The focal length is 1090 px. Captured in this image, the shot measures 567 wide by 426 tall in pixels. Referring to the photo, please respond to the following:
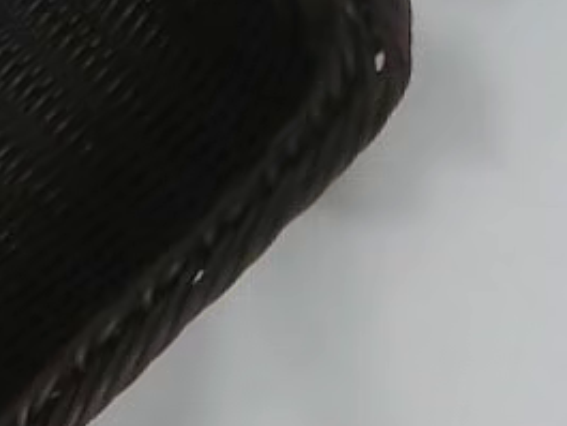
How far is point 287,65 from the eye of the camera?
343 mm

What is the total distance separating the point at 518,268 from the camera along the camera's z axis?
32.6cm

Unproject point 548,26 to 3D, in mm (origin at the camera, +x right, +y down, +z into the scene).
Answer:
(80, -56, 334)

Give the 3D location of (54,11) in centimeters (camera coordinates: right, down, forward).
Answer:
(-7.6, -6.7, 36.8)

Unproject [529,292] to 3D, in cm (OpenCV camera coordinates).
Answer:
(7.3, 2.4, 32.5)

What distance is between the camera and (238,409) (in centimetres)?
34.1

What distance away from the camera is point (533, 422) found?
319 mm

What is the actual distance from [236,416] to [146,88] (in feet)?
0.36

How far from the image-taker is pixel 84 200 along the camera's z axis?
35.3 centimetres

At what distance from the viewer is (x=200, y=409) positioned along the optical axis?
34.3 centimetres

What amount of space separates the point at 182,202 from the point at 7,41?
86 millimetres

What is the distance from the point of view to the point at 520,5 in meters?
0.34

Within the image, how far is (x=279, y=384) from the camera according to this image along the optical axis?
1.113ft

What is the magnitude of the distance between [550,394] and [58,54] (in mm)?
191

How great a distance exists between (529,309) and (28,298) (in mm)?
158

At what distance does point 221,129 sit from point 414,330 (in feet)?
0.28

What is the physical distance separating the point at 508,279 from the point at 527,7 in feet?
0.27

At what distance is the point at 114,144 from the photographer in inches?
13.94
